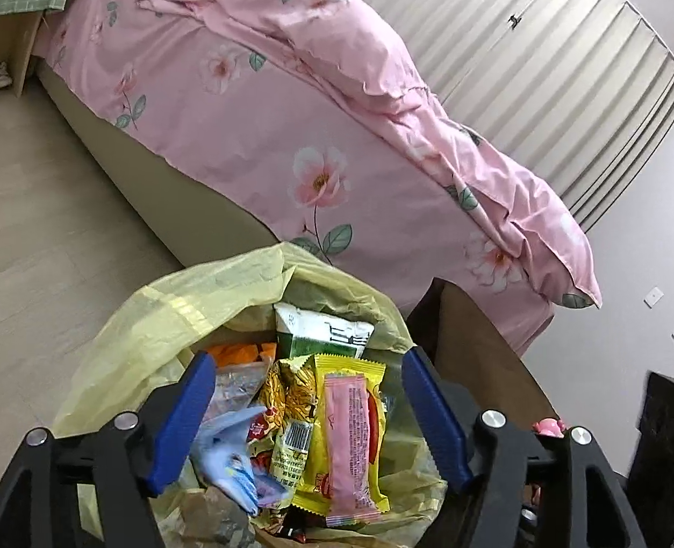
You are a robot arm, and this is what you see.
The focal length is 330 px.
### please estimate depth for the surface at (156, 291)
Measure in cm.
16.5

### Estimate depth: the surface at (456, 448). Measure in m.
0.070

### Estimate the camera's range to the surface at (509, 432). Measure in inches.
2.7

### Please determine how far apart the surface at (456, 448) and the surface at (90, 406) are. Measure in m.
0.140

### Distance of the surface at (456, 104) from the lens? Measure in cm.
191.2

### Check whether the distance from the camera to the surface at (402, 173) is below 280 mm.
No

